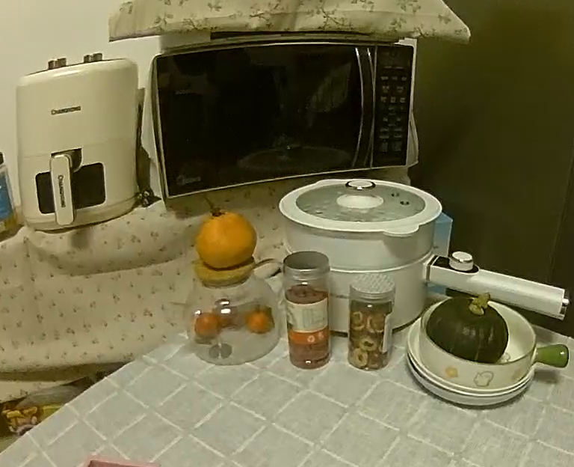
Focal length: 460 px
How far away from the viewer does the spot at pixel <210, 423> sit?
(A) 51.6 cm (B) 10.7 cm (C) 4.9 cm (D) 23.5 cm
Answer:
(A) 51.6 cm
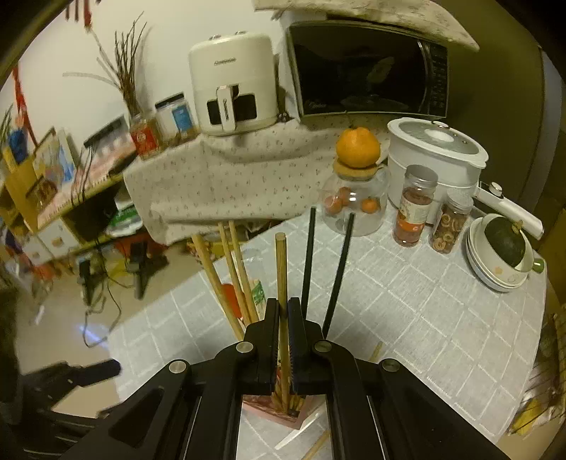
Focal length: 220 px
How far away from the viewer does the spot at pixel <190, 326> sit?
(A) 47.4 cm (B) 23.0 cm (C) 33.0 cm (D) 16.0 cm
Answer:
(C) 33.0 cm
